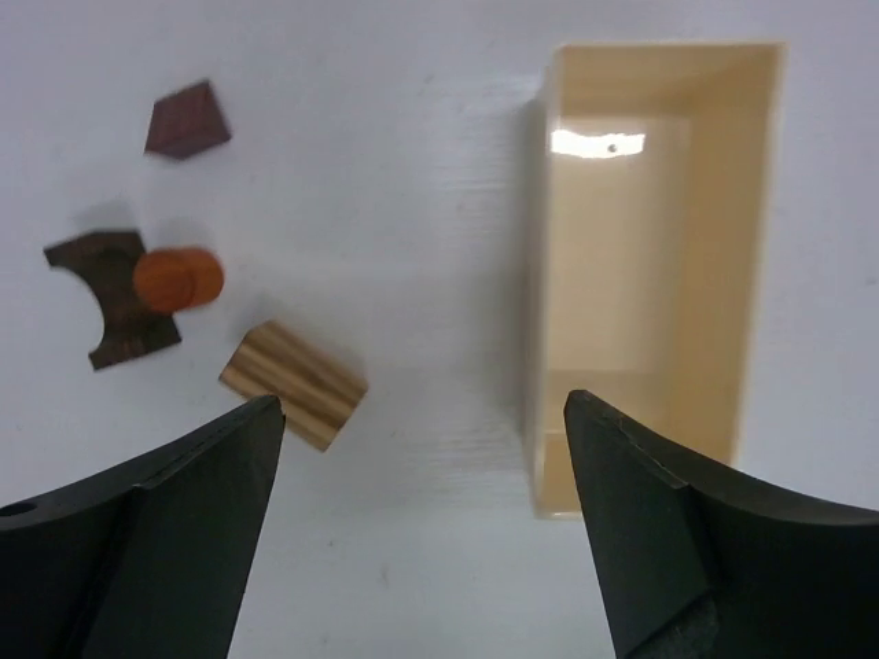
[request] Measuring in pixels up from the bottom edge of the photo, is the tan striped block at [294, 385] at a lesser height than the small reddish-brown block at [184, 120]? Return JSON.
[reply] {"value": "yes"}
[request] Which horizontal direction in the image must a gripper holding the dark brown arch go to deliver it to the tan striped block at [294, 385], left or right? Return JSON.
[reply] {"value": "right"}
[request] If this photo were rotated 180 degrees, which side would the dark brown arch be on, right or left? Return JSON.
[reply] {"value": "right"}
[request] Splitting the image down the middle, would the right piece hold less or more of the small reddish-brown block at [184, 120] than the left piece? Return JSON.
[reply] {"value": "less"}
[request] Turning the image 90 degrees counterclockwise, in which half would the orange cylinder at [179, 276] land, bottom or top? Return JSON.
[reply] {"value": "bottom"}
